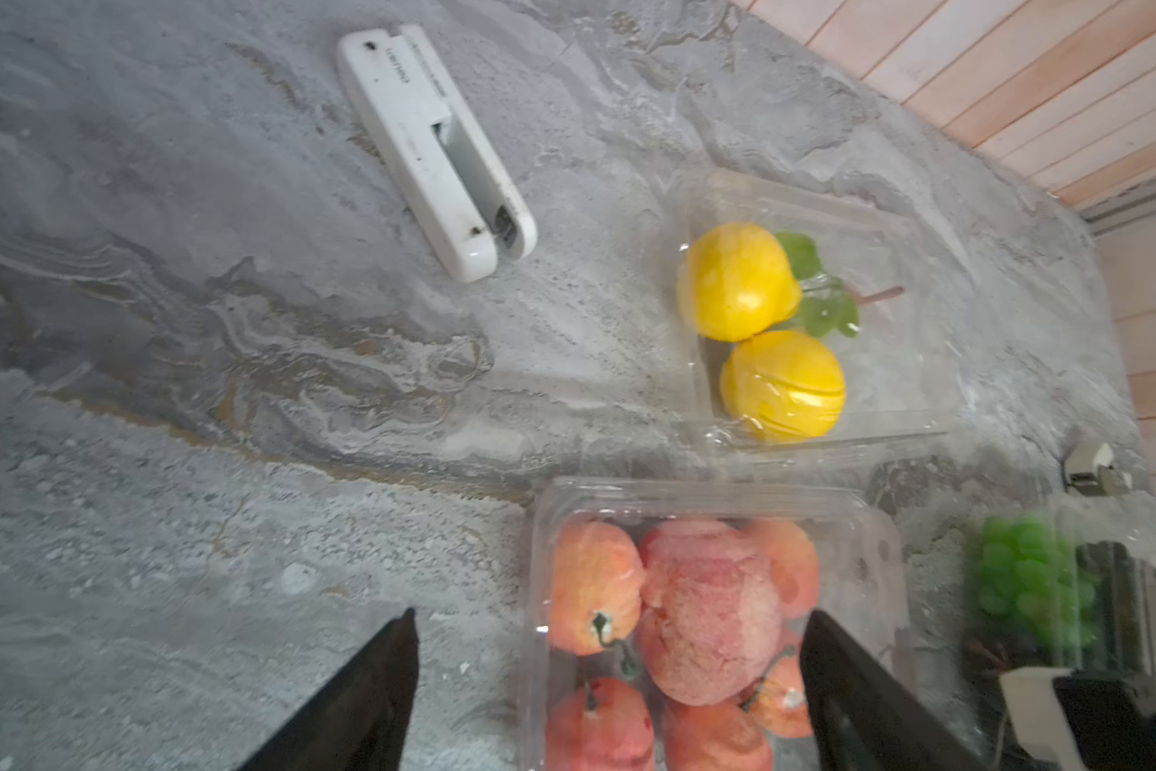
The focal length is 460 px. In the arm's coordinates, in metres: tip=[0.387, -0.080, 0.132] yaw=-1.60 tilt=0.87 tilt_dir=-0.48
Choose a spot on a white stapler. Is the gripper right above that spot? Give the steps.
White stapler: pixel (451, 177)
Spot straight below the gripper: (482, 576)
Error right in the picture ≈ -0.030 m
Error up in the picture ≈ 0.151 m
Picture right, in the arm's axes = (cos(yaw), sin(yaw)) = (cos(-1.60), sin(-1.60)) = (-0.029, -1.000)
Picture up, in the arm's axes = (-sin(yaw), cos(yaw)) = (1.000, -0.029)
Move = error right · picture right + error up · picture up = -0.030 · (-0.029, -1.000) + 0.151 · (1.000, -0.029) = (0.152, 0.026) m
New position = tip + move = (0.387, -0.080) + (0.152, 0.026) = (0.539, -0.054) m
Distance to move = √(0.152² + 0.026²) = 0.154 m
Lined up (within 0.02 m)? 0.154 ≥ 0.02, so no
